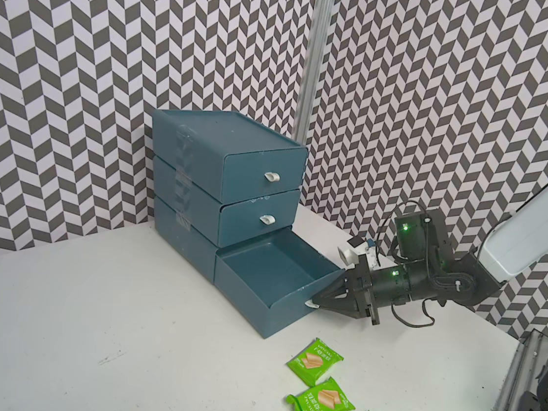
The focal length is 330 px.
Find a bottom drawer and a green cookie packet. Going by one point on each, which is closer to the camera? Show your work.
Bottom drawer: at (272, 271), depth ~ 65.4 cm
Green cookie packet: at (311, 363), depth ~ 48.4 cm
Compare the depths: 48.4 < 65.4
Answer: green cookie packet
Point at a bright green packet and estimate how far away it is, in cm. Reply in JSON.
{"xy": [321, 402], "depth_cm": 43.5}
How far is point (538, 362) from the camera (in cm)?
60.8
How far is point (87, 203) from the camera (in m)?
0.610
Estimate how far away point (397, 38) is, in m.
0.742
